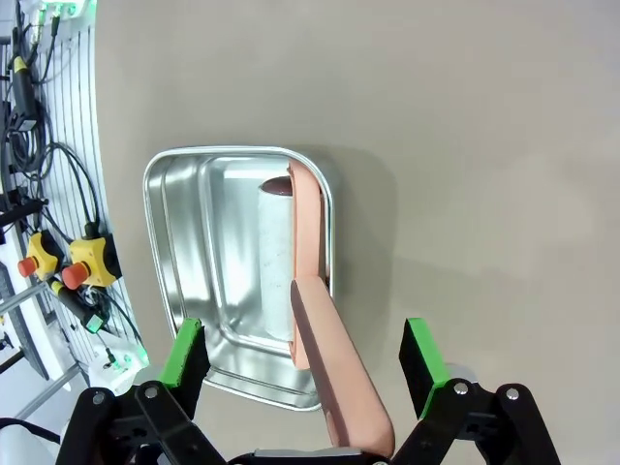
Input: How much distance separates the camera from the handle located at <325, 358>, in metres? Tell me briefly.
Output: That's 0.127 m.
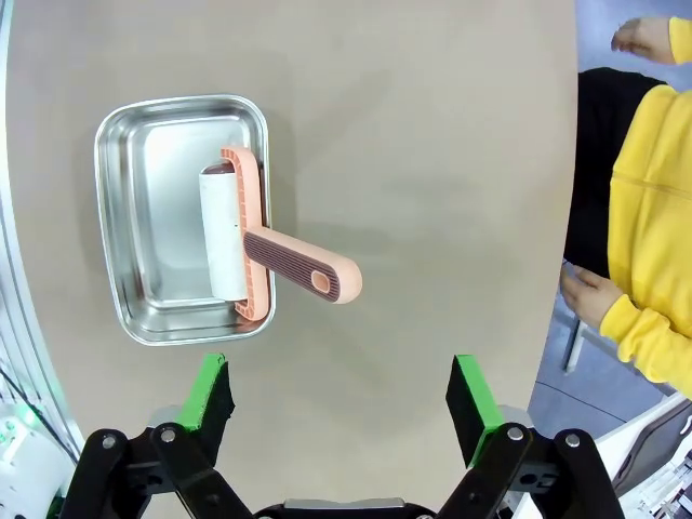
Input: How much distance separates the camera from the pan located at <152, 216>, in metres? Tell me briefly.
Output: That's 0.303 m.
